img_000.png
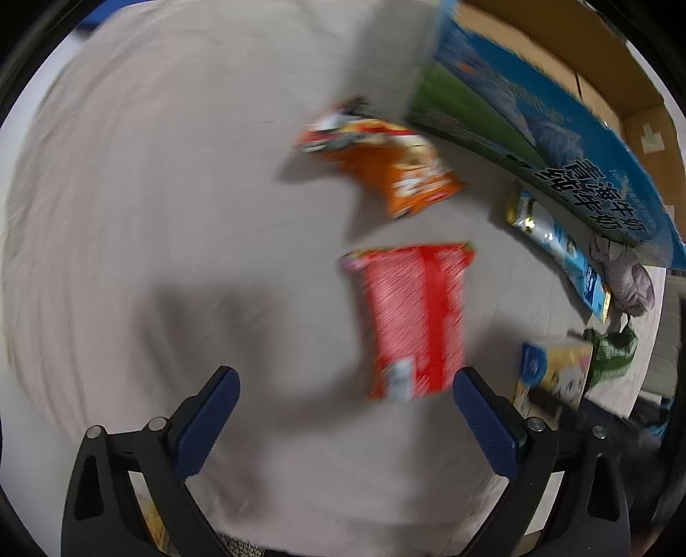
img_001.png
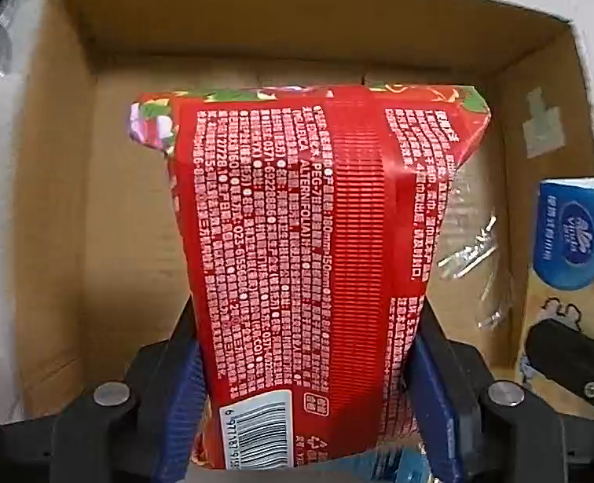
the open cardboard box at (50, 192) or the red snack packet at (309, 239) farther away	open cardboard box
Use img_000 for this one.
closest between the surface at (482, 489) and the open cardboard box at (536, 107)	open cardboard box at (536, 107)
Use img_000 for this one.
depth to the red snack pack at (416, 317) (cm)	11
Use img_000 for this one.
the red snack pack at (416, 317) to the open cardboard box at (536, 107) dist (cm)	12
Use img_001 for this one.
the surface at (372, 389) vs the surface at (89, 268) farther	surface at (89, 268)
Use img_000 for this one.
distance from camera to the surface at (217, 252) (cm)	11
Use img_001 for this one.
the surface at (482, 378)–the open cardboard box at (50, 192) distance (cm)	22
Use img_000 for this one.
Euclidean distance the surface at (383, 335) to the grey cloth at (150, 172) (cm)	15
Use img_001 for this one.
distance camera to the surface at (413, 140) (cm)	8
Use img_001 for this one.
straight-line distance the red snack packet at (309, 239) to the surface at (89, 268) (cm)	23
